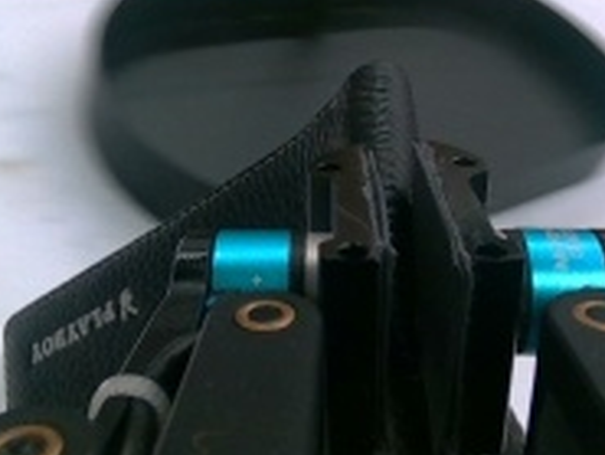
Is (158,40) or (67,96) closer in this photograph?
(67,96)

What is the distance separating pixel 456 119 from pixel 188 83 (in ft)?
0.45

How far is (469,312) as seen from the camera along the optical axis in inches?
3.26

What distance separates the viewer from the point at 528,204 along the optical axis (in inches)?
12.71

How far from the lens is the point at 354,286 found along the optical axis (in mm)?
84

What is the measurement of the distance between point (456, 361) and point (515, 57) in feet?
1.21

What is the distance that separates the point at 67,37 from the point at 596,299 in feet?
0.92

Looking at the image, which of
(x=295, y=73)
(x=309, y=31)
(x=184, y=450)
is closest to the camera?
(x=184, y=450)

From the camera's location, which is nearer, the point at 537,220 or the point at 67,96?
the point at 67,96

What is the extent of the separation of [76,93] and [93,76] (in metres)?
0.04

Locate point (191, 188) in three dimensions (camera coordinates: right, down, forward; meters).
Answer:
(-0.036, -0.013, 0.231)

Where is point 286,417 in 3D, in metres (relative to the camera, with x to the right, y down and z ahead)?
(-0.001, 0.016, 0.062)

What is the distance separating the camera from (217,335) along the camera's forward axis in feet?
0.24

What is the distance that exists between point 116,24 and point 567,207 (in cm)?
21.8

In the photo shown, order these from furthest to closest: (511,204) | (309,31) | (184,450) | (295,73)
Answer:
(309,31) > (295,73) > (511,204) > (184,450)

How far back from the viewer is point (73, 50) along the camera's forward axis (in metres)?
0.30

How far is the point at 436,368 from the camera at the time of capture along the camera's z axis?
0.09 m

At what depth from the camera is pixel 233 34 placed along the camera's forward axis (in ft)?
1.12

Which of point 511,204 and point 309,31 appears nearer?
point 511,204

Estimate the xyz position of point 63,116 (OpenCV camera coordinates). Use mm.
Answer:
(-90, -42, 271)

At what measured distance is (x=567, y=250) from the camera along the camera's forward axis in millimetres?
87

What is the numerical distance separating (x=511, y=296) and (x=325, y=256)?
22mm

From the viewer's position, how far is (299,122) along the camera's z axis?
313 mm
